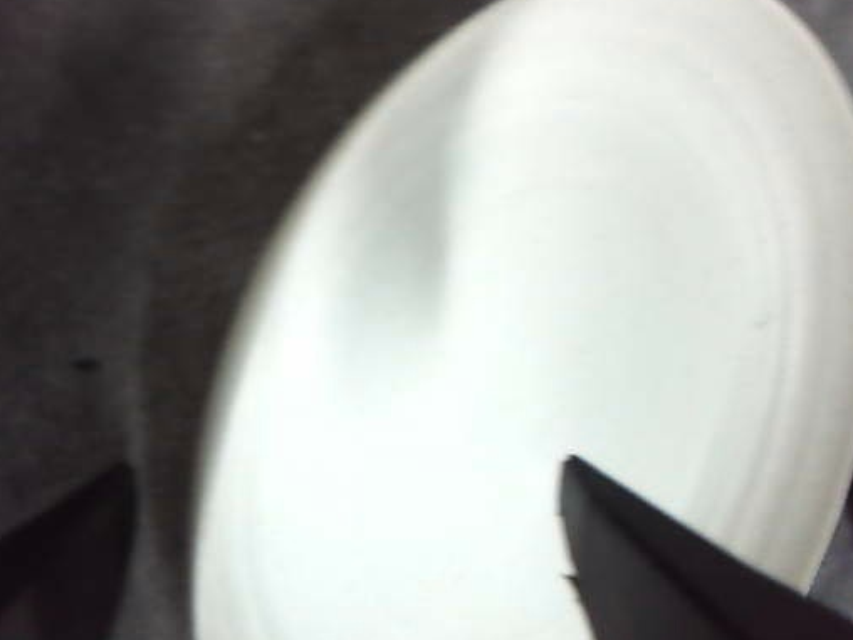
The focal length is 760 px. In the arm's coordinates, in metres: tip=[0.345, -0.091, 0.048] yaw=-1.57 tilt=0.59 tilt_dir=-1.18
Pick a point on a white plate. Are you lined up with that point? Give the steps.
White plate: pixel (585, 239)
Going straight down, the gripper lands at: (287, 439)
Gap right in the image ≈ 0.081 m
Gap up in the image ≈ 0.034 m
Image right, in the arm's axes = (cos(yaw), sin(yaw)) = (cos(-1.57), sin(-1.57)) = (0.001, -1.000)
Image up, in the arm's axes = (-sin(yaw), cos(yaw)) = (1.000, 0.001)
Move = gap right × image right + gap up × image up = 0.081 × (0.001, -1.000) + 0.034 × (1.000, 0.001) = (0.034, -0.081) m
Goal = tip + move = (0.345, -0.091) + (0.034, -0.081) = (0.379, -0.172) m
Distance to move = √(0.034² + (-0.081)²) = 0.088 m
Lined up (within 0.02 m)? 0.088 ≥ 0.02, so no
